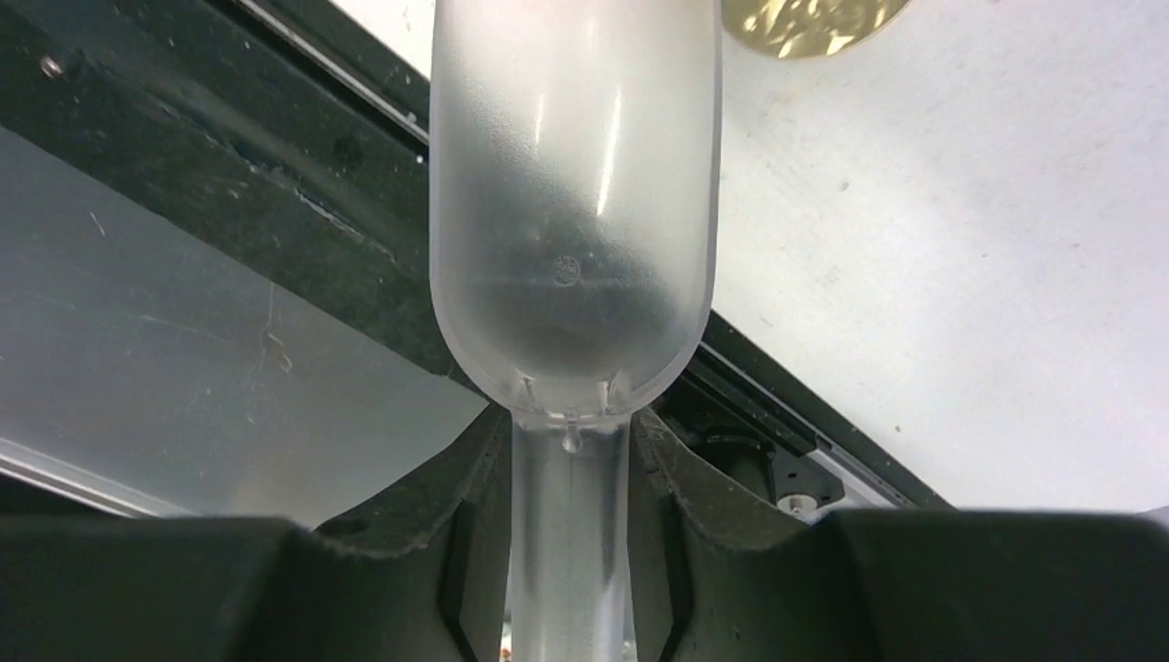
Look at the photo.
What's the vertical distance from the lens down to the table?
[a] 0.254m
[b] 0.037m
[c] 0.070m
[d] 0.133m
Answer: a
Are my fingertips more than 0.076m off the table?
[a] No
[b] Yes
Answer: b
